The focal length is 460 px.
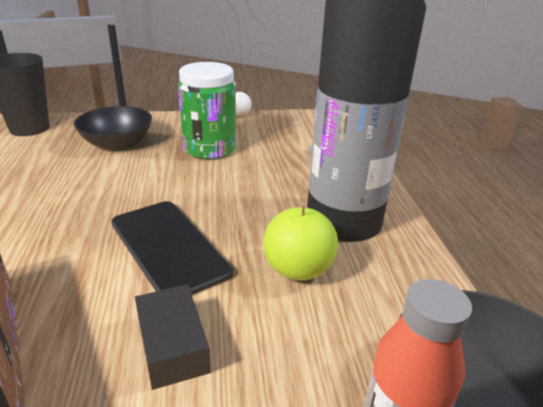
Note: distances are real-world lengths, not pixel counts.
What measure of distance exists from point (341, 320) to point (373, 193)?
138mm

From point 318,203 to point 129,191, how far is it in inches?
9.46

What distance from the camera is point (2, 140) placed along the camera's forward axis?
68.3cm

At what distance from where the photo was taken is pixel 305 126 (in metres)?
0.763

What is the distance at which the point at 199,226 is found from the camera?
0.515 m

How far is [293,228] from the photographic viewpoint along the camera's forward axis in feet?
1.354

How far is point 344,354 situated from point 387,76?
0.782 ft

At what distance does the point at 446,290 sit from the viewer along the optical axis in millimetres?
232

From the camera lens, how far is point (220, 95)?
1.969ft

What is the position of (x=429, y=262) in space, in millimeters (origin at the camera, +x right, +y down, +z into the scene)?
(162, 61, 475)

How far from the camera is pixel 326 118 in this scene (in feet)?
1.453

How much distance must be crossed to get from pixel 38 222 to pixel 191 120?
22.9 cm

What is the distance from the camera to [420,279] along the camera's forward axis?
0.454m

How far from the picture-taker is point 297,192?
1.915ft

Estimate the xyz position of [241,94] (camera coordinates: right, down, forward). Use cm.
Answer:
(-5.0, -18.3, 77.0)

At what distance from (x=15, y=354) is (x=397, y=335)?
281mm

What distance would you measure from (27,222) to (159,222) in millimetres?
150

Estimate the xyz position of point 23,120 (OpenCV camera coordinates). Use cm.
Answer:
(-36.9, -12.3, 67.9)
